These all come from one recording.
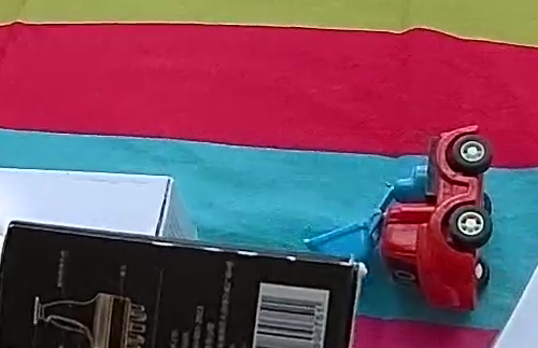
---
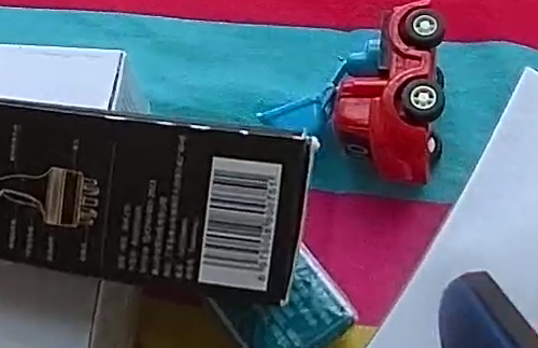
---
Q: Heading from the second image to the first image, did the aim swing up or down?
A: up
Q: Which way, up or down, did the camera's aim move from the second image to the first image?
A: up
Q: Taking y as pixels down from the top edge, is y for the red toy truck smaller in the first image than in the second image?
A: no
